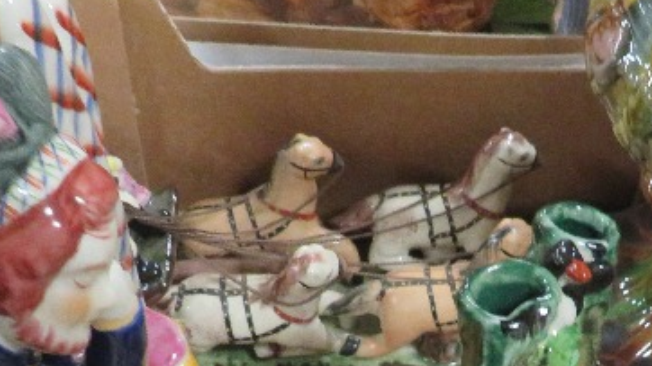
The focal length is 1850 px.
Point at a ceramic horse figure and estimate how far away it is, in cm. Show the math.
Location: (442, 208)
Edges: (368, 247), (535, 159)
Apparent size = √((535 - 368)² + (247 - 159)²) = 189 px
Actual size ≈ 8.0 cm
Depth = focal length · actual size / apparent size = 1850 · 8.0 / 189 = 78.3 cm
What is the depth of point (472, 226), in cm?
78.0
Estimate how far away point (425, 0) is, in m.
0.809
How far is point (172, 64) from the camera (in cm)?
73.9
